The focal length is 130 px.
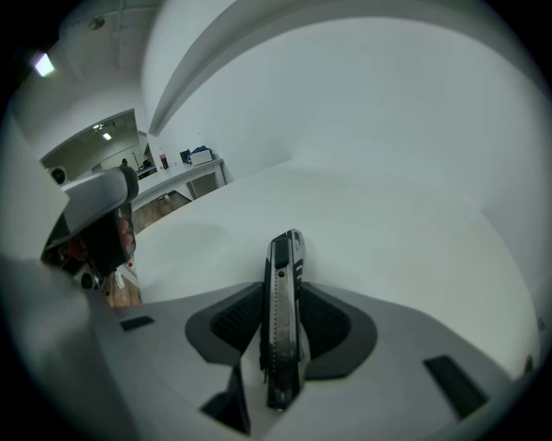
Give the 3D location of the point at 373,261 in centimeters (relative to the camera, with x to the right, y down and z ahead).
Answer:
(10.9, 4.7, 12.5)

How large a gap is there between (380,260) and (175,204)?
11.039ft

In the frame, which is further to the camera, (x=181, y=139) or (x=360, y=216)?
(x=181, y=139)

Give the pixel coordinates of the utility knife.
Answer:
[284,332]

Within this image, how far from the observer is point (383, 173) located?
0.365 meters

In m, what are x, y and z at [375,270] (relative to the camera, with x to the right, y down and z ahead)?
(0.106, 0.054, 0.116)

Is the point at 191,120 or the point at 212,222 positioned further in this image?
the point at 191,120

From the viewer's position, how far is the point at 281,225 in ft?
0.621

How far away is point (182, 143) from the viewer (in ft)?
4.352

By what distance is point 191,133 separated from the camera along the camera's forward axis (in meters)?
1.063

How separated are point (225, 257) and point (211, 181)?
1230mm

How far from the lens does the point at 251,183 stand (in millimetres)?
339

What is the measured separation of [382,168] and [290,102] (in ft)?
1.451

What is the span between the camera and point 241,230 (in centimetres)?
18.5

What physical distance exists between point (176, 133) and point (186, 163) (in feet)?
2.294

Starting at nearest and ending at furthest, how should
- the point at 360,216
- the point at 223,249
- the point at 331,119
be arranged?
the point at 223,249, the point at 360,216, the point at 331,119

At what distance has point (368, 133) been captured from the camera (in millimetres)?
330

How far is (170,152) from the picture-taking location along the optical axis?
1.816m
